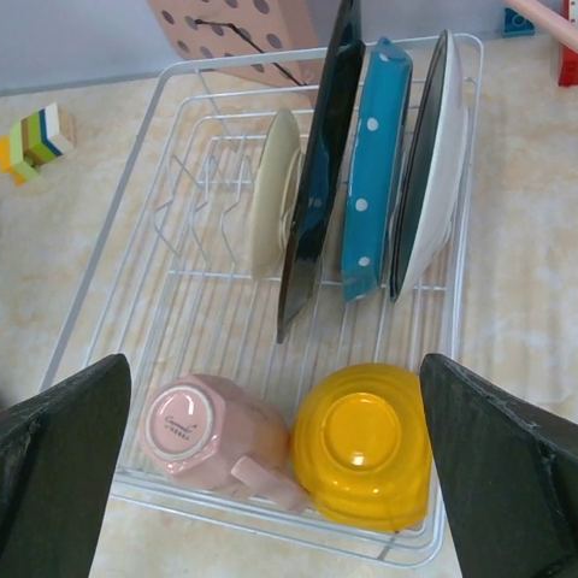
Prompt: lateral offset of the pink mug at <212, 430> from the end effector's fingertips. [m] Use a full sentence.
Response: Laterally, the pink mug at <212, 430> lies away from the gripper tips by 0.043 meters to the left.

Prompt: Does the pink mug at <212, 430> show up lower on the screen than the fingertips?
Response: Yes.

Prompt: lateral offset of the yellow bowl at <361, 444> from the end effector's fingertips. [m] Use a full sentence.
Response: Laterally, the yellow bowl at <361, 444> lies away from the gripper tips by 0.053 meters to the right.

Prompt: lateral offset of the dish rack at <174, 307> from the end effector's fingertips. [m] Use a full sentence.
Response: Laterally, the dish rack at <174, 307> lies away from the gripper tips by 0.114 meters to the left.

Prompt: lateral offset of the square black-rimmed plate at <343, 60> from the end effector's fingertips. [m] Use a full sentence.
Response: Laterally, the square black-rimmed plate at <343, 60> lies away from the gripper tips by 0.037 meters to the right.

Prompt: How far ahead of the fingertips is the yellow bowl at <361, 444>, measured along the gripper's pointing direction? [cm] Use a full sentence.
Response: Along the tool axis, the yellow bowl at <361, 444> sits beyond the tool tip by 6.9 centimeters.

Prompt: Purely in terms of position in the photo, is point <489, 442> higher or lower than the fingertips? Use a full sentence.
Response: Point <489, 442> is lower in the photo.

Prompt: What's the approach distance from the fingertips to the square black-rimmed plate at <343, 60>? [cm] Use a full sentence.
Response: Ignoring sideways offset, the square black-rimmed plate at <343, 60> is ahead of the fingertips along the gripper's pointing direction by 22.6 centimeters.

